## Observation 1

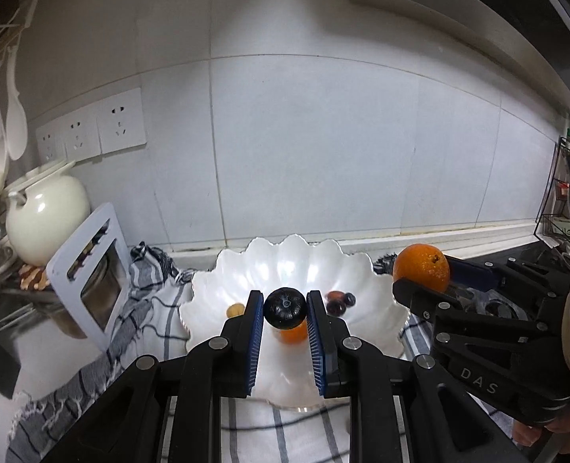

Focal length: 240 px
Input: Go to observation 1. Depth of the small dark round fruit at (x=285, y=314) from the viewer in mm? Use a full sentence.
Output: The photo places the small dark round fruit at (x=285, y=314) at a depth of 113 millimeters.
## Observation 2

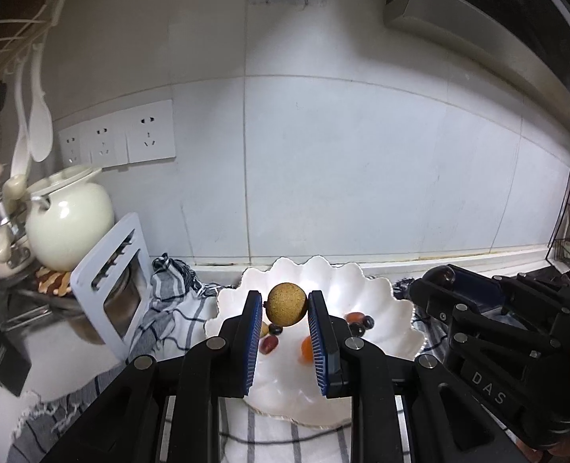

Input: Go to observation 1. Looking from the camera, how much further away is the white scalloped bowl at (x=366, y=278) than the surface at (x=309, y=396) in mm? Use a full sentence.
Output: The additional distance from the camera to the white scalloped bowl at (x=366, y=278), beyond the surface at (x=309, y=396), is 142 millimeters.
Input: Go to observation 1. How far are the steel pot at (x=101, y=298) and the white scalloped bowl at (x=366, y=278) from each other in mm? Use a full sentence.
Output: Going straight from the steel pot at (x=101, y=298) to the white scalloped bowl at (x=366, y=278) covers 414 millimeters.
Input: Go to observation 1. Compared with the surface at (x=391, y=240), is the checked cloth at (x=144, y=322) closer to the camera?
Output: Yep.
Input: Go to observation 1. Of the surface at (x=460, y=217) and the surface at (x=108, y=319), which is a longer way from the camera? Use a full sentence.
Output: Of the surface at (x=460, y=217) and the surface at (x=108, y=319), the more remote from the camera is the surface at (x=460, y=217).
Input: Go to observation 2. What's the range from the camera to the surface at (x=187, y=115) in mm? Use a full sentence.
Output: Along the camera's viewing axis, the surface at (x=187, y=115) is 304 millimeters out.
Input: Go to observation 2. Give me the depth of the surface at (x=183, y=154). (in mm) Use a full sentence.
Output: Relative to the camera, the surface at (x=183, y=154) sits at a depth of 332 millimeters.
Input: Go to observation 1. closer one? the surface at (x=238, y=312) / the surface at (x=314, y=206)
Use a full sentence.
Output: Of the surface at (x=238, y=312) and the surface at (x=314, y=206), nearest the camera position is the surface at (x=238, y=312).
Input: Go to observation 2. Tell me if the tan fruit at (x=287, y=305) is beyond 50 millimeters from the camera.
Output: Yep.
